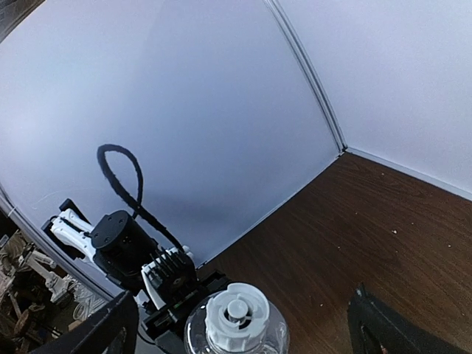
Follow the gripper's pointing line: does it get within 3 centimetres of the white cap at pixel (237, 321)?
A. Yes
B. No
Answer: A
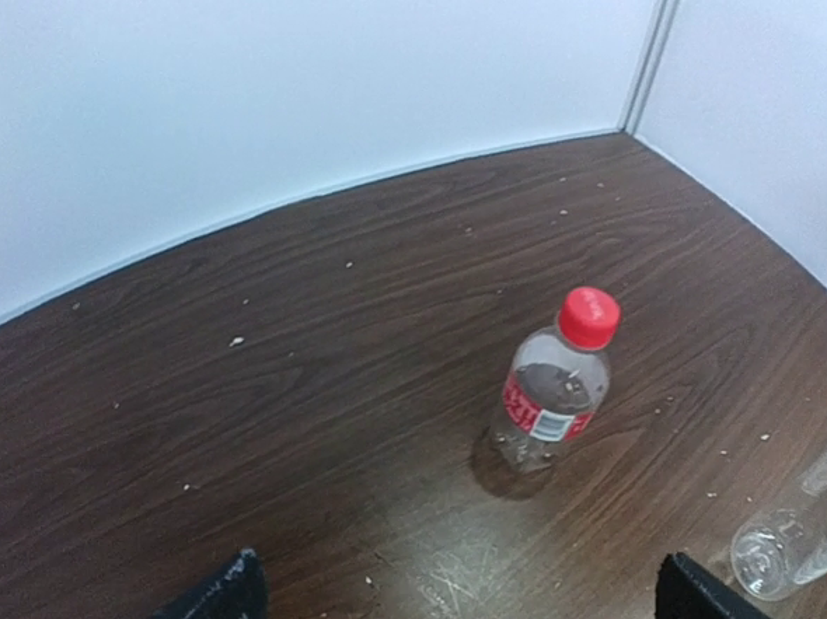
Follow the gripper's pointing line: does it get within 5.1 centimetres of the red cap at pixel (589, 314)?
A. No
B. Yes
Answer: A
